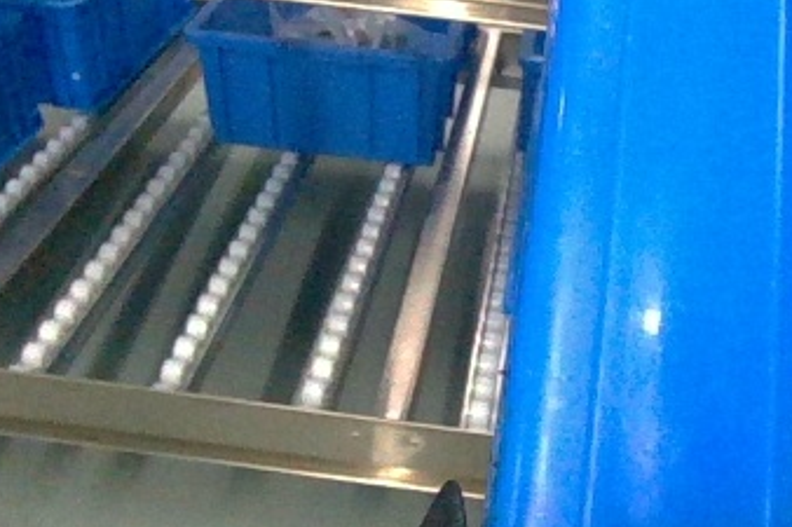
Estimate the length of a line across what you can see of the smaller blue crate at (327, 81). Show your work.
Actual size ≈ 30.3 cm
Opposite edges: (205, 67), (454, 96)
Apparent size = √((454 − 205)² + (96 − 67)²) = 251 px
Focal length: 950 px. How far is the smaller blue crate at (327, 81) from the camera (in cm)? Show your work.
Distance = focal length × actual size / apparent size = 950 × 30.3 / 251 = 114.7 cm
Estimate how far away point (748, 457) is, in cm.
7.4
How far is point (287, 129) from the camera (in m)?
1.19
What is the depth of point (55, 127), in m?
1.19
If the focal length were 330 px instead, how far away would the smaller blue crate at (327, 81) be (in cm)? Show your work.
Distance = focal length × actual size / apparent size = 330 × 30.3 / 251 = 39.8 cm
